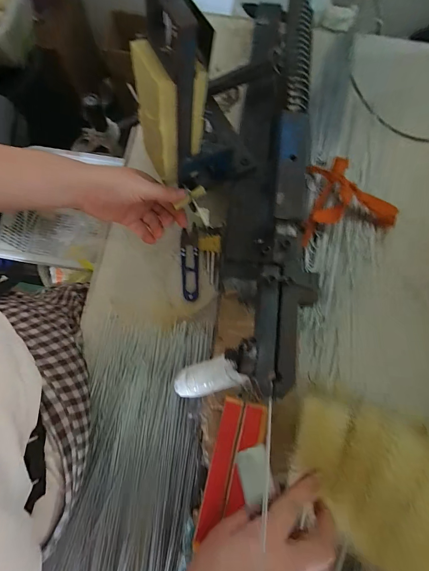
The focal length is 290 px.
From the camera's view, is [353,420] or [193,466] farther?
[193,466]

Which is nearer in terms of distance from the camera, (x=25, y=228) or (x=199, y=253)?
(x=199, y=253)

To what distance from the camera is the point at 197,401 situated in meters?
0.345

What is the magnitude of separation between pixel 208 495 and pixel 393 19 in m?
1.651

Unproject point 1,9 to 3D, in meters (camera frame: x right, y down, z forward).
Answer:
(-0.589, -0.763, 0.743)

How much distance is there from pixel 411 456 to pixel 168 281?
1.038 ft

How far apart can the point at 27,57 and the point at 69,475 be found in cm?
128.5

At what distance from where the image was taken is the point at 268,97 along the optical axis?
0.446 meters

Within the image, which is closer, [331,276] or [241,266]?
[241,266]

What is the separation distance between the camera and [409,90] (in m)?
0.510

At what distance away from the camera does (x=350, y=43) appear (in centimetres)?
53.8

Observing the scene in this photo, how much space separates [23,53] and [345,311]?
1323 millimetres

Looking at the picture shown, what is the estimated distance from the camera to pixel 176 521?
12.60 inches

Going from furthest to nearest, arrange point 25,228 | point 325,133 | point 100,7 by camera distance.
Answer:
1. point 100,7
2. point 25,228
3. point 325,133

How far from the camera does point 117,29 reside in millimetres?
1199

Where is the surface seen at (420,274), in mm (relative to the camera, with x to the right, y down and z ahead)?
(302, -19, 435)

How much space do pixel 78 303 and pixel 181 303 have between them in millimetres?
151

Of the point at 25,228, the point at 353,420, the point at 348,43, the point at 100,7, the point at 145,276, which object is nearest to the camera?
the point at 353,420

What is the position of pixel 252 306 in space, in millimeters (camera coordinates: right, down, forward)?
(46, 24, 359)

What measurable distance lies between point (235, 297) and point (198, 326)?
0.072 meters

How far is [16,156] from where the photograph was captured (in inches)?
11.29

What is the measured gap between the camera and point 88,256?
685 mm

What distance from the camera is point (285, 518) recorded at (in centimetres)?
26.1
